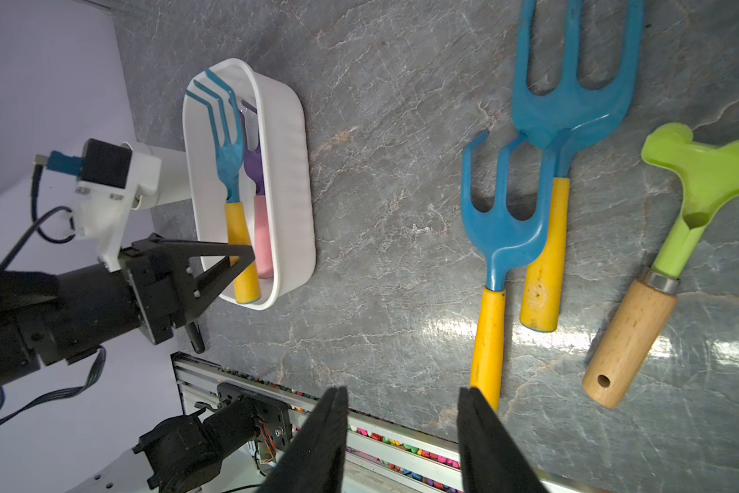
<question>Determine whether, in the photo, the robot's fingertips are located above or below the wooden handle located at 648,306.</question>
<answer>below</answer>
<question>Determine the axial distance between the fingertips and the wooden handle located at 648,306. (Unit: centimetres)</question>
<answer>8.4cm</answer>
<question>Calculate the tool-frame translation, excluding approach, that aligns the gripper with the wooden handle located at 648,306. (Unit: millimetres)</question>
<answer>right: 147mm, down: 30mm</answer>
